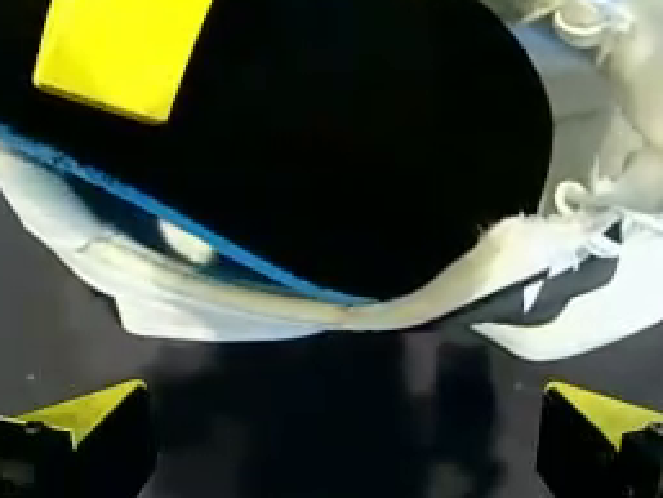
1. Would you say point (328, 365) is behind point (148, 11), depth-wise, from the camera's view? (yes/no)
yes
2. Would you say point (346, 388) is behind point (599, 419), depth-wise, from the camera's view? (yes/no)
yes
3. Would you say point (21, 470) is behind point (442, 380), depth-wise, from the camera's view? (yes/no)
no
